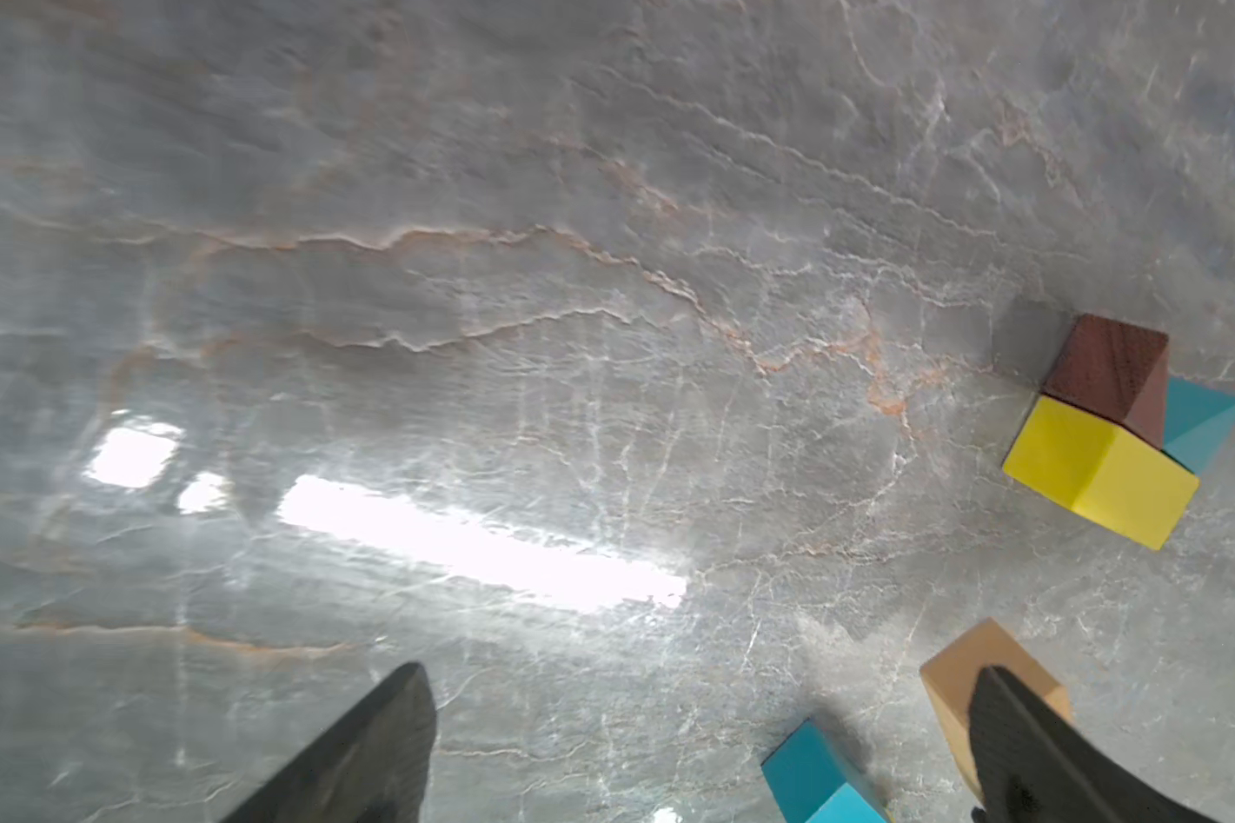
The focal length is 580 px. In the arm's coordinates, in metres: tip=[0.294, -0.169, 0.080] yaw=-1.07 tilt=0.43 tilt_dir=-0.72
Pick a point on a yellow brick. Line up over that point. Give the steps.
Yellow brick: pixel (1083, 461)
Where the gripper would land: (591, 487)
Error right in the image ≈ 0.155 m
Error up in the image ≈ -0.011 m, after correcting for the viewing angle (in raw pixels, the point is above the landing spot)
Image right, in the arm's axes = (cos(yaw), sin(yaw)) = (cos(-1.07), sin(-1.07)) = (0.480, -0.877)
Image up, in the arm's axes = (-sin(yaw), cos(yaw)) = (0.877, 0.480)
Move = error right * image right + error up * image up = 0.155 * (0.480, -0.877) + (-0.011) * (0.877, 0.480) = (0.065, -0.141) m
Target = tip + move = (0.294, -0.169) + (0.065, -0.141) = (0.359, -0.310) m
Length of the move = sqrt(0.065^2 + (-0.141)^2) = 0.155 m
Already lined up (within 0.02 m)? 0.155 >= 0.02, so no
